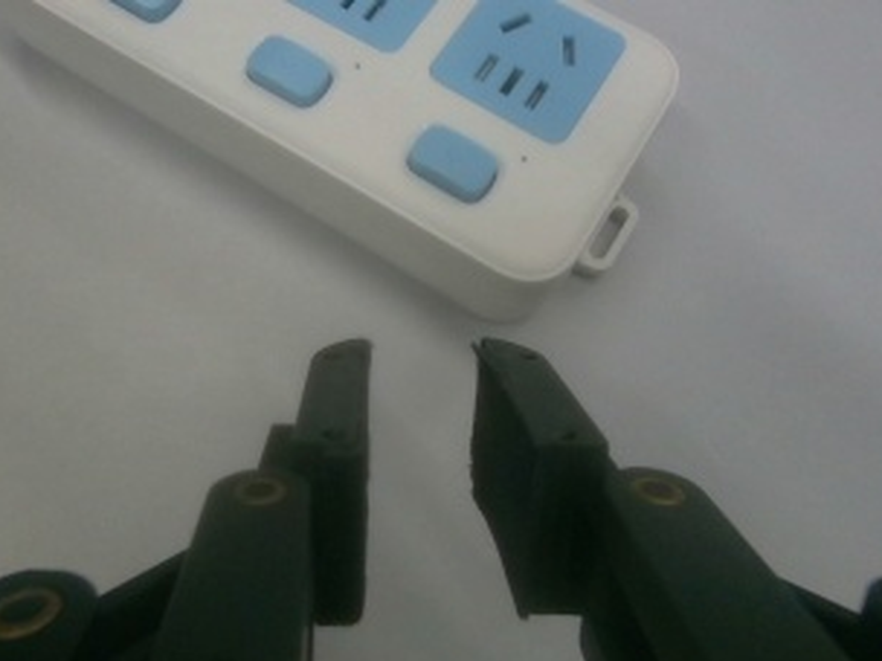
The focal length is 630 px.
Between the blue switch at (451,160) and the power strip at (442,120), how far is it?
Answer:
The power strip at (442,120) and the blue switch at (451,160) are 11 mm apart.
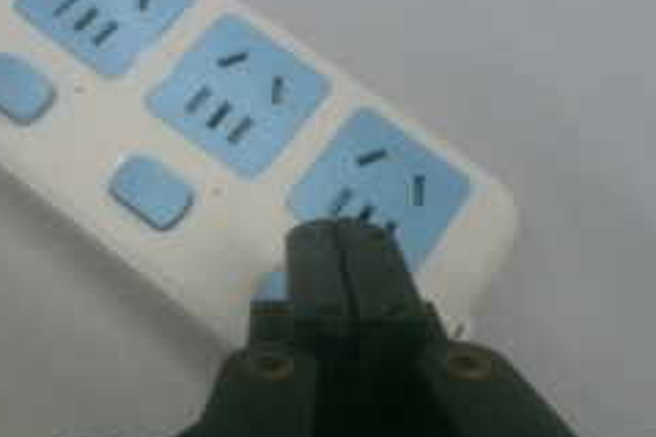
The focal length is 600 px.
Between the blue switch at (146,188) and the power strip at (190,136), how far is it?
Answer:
The power strip at (190,136) and the blue switch at (146,188) are 17 mm apart.
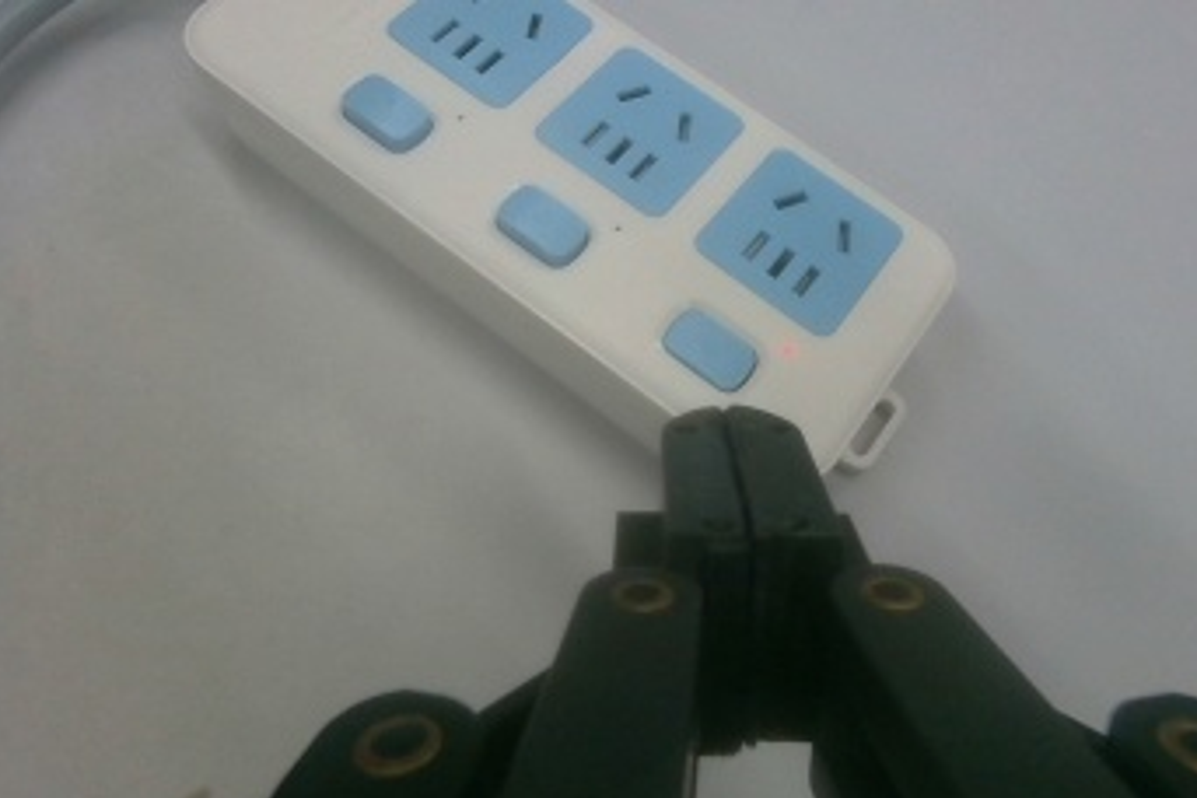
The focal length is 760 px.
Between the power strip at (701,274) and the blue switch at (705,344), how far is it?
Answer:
The blue switch at (705,344) and the power strip at (701,274) are 16 mm apart.
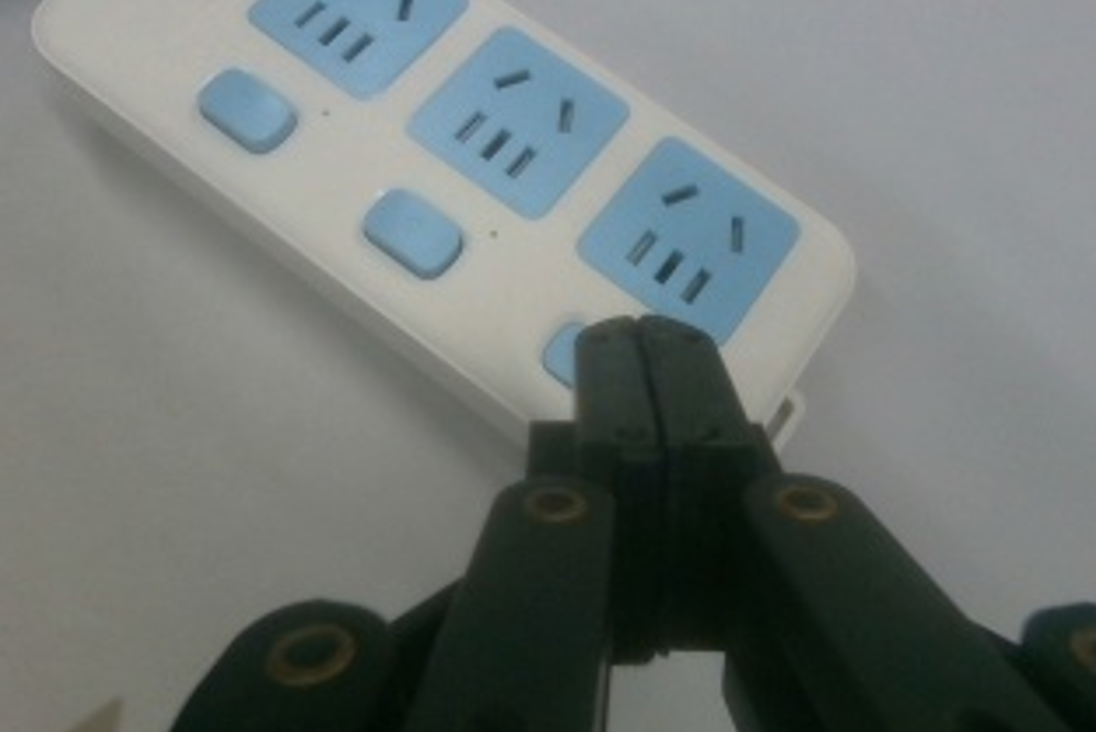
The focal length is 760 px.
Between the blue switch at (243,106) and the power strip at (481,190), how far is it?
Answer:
The power strip at (481,190) and the blue switch at (243,106) are 49 mm apart.
